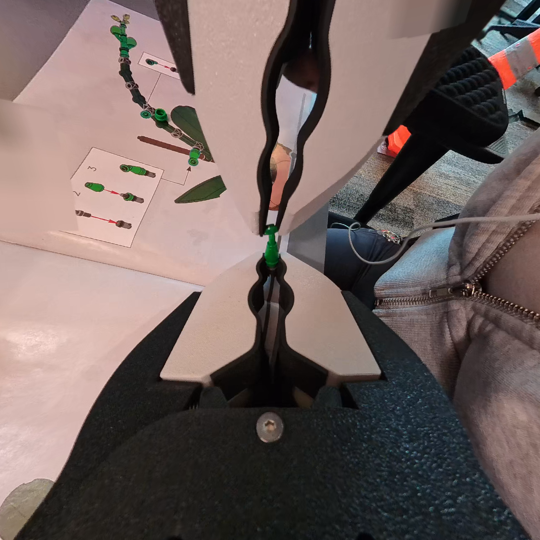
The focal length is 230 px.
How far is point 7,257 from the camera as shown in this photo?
0.11 m

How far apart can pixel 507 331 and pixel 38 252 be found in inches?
9.38

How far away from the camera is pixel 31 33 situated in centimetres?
14.7

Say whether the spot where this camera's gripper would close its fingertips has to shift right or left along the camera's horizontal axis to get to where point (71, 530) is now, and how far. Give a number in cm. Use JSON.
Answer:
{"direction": "left", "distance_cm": 3.3}

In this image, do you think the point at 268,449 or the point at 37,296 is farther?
the point at 37,296

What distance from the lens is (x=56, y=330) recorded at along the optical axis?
11.0cm

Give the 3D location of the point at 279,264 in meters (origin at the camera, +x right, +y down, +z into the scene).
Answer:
(0.005, -0.003, 0.117)

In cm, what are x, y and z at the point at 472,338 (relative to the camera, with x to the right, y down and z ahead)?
(11.7, 3.9, 13.0)

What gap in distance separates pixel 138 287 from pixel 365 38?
136mm

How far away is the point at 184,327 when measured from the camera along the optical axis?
8.0 cm

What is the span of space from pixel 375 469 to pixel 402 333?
168mm

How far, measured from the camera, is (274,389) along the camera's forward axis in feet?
0.41

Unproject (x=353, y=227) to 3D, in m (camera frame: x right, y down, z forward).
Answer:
(0.169, -0.086, 0.456)

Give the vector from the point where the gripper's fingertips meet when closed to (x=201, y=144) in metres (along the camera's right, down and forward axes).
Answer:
(-0.047, -0.078, 0.013)

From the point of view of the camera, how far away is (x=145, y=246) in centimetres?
13.1

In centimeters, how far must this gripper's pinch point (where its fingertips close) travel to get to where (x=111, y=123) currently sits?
13.2

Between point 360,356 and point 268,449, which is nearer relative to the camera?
point 268,449

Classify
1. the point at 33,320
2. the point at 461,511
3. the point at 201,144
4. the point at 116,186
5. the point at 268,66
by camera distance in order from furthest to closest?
the point at 201,144
the point at 116,186
the point at 33,320
the point at 268,66
the point at 461,511

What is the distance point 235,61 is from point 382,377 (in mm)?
97

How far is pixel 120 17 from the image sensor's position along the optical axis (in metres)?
0.17

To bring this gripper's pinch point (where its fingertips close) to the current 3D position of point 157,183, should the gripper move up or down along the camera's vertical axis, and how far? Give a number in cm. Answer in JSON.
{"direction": "up", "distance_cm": 4.5}

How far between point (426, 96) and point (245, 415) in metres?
0.30

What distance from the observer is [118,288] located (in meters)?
0.12

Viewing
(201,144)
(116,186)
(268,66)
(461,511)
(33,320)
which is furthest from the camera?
(201,144)

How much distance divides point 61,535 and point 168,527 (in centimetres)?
1.7

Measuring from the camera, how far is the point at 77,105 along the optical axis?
0.14 m
